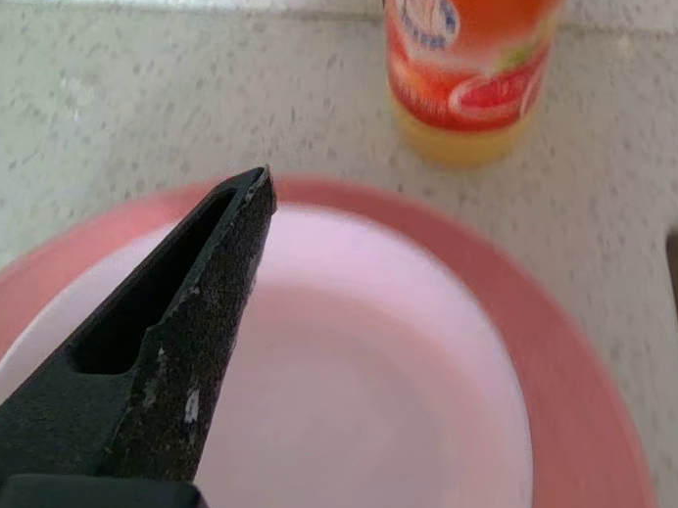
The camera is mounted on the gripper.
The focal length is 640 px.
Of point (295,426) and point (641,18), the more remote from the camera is point (641,18).
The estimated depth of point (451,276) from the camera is 6.9 in.
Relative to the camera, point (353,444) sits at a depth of 7.0 in.
